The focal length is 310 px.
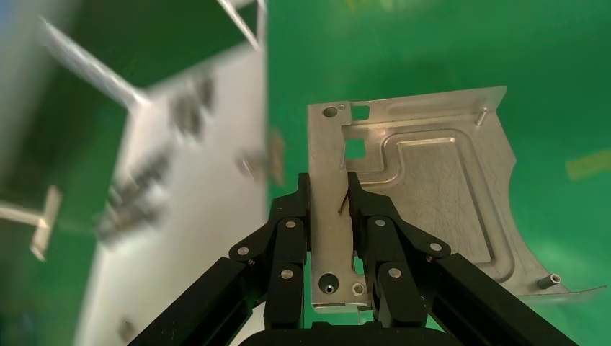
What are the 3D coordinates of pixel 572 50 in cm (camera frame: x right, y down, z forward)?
(25.6, -12.1, 29.9)

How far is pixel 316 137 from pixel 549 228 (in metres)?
0.21

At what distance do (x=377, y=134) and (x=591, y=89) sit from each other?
0.23m

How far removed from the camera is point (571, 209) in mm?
251

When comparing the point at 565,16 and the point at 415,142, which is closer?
the point at 415,142

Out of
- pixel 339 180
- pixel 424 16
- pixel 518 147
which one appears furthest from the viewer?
pixel 424 16

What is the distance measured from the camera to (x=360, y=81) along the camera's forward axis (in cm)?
37.7

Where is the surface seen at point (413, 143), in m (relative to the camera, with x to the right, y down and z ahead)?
(0.067, -0.021, 0.196)

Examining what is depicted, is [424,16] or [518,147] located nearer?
[518,147]

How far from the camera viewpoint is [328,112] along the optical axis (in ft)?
0.62

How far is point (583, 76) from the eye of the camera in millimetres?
286

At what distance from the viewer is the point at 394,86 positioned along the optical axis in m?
0.36

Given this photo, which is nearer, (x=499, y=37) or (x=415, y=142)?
(x=415, y=142)

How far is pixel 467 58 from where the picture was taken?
337mm

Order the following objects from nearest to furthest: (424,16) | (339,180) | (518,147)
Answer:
(339,180), (518,147), (424,16)

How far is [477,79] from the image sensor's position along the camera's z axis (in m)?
0.32

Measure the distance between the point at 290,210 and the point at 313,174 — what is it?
0.04 m

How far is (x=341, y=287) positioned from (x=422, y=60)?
30.8 cm

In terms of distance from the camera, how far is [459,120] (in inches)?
7.80

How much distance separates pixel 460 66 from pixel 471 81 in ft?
0.08

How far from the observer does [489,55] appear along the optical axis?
1.077 ft

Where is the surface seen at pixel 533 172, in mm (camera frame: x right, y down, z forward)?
(198, -4, 271)

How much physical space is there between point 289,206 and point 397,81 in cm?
27.7
